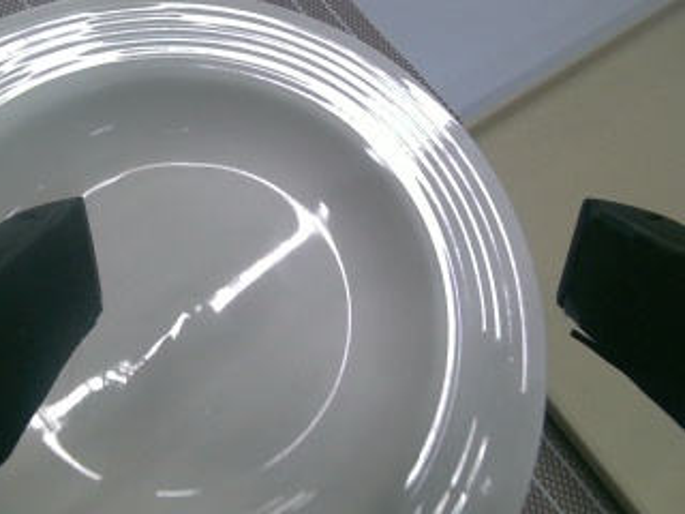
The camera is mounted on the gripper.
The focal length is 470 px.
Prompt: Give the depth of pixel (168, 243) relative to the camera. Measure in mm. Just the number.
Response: 157

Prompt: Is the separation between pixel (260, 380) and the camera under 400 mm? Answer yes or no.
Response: yes

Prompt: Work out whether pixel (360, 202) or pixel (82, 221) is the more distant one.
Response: pixel (360, 202)

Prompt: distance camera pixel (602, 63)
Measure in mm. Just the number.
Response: 231

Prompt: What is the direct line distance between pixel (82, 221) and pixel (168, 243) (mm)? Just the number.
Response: 81

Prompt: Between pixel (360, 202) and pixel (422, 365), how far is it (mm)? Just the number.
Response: 59

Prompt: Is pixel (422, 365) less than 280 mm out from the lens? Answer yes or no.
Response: yes

